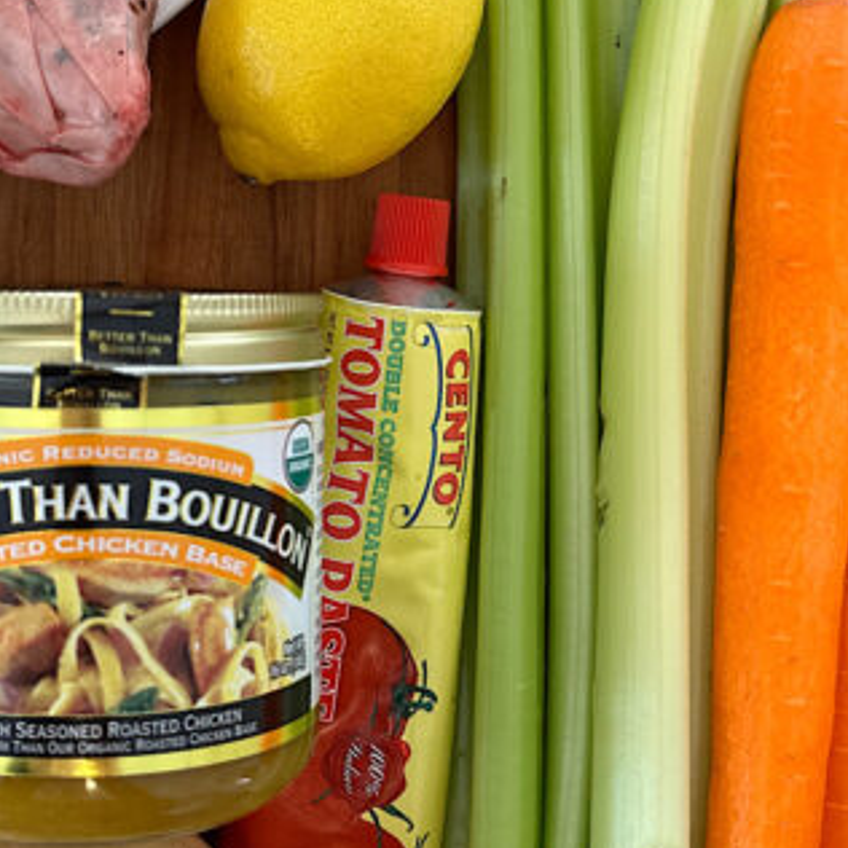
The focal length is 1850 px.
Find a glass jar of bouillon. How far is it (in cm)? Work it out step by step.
Pixel: (81, 559)
Opposite edges: (49, 838), (114, 296)
Apparent size = sqrt((114 - 49)**2 + (838 - 296)**2) = 546 px
True size ~ 9.5 cm
Distance = focal length * true size / apparent size = 1850 * 9.5 / 546 = 32.2 cm
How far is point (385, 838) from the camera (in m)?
0.378
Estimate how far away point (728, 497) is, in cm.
38.1
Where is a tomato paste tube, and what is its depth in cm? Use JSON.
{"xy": [379, 656], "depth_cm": 37.8}
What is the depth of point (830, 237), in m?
0.374
